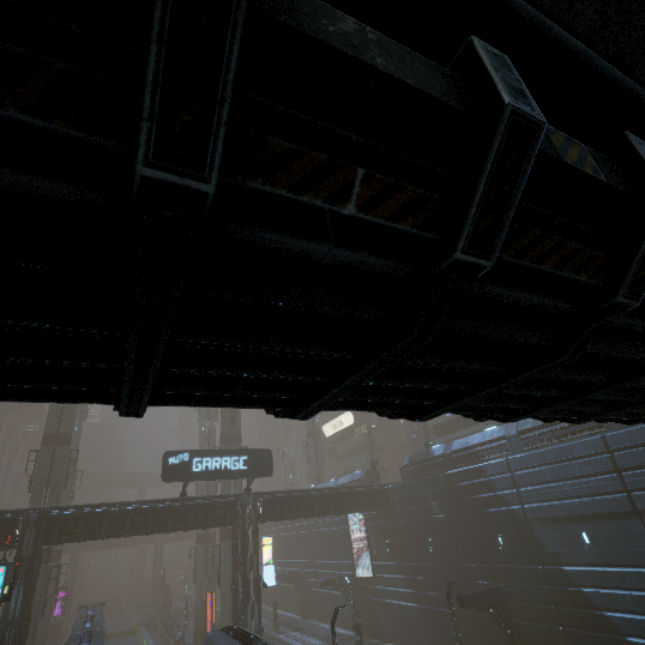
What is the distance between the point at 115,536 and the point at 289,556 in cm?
3284

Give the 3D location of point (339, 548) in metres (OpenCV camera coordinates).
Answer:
(1.79, 24.25, 40.33)

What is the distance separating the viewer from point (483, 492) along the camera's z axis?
25.8 metres

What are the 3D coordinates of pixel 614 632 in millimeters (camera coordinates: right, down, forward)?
(14055, 15021, 18479)

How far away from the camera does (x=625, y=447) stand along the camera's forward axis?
19222mm

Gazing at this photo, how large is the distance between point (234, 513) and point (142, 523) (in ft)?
20.4

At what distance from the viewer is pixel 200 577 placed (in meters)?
41.6

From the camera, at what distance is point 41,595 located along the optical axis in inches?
1100

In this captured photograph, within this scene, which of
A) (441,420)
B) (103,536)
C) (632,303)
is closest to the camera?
(632,303)

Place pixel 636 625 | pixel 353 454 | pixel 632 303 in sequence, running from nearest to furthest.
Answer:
pixel 632 303
pixel 636 625
pixel 353 454

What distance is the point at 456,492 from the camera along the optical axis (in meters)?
27.8

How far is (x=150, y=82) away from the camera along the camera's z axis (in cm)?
112

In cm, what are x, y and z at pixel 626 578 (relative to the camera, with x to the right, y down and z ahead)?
(1447, 1228, 1837)

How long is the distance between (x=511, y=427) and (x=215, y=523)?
71.1 feet

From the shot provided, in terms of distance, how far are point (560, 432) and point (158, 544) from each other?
241 ft

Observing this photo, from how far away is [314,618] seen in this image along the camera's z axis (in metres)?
43.0

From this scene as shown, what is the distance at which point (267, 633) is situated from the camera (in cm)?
3941

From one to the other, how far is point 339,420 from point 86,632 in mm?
45178

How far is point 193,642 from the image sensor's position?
38867 mm

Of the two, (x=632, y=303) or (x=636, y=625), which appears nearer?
(x=632, y=303)

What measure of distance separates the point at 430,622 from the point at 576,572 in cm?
1350

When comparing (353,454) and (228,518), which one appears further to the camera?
(353,454)

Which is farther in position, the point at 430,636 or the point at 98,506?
the point at 430,636
